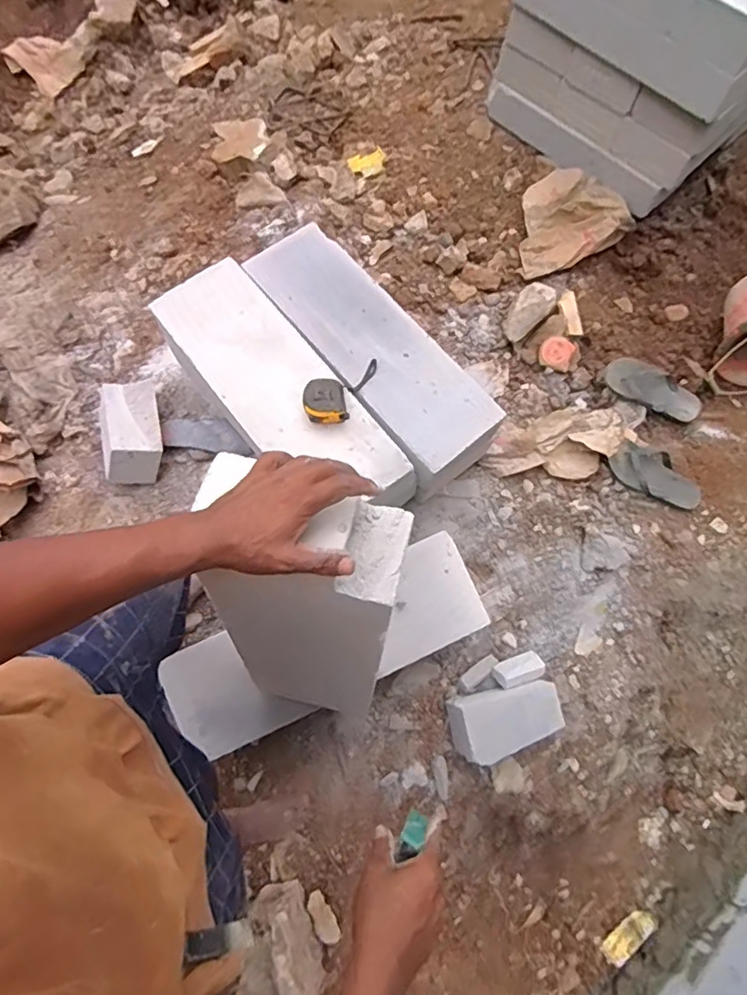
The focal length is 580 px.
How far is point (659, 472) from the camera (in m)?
1.38
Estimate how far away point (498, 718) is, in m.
1.10
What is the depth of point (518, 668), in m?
1.17
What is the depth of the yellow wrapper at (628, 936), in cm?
132.7
